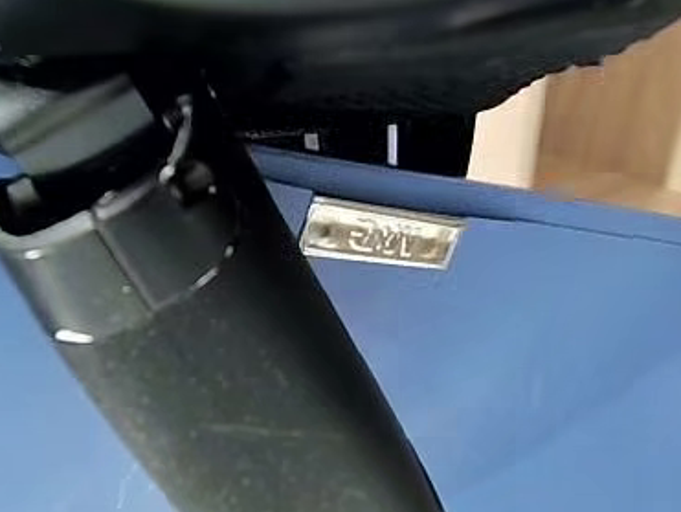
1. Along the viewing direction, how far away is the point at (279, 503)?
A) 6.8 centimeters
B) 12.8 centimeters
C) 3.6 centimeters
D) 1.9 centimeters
A)
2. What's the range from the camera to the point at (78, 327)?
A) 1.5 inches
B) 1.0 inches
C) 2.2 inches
C)
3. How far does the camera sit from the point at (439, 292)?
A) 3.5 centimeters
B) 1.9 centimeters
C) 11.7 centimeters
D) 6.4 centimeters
C)
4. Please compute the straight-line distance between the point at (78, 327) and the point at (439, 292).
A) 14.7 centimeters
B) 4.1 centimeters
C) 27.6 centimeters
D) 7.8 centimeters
D)
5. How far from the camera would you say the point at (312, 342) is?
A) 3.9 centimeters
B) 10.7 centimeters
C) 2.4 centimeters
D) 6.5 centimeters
D)
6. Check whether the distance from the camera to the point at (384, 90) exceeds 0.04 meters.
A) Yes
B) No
A)
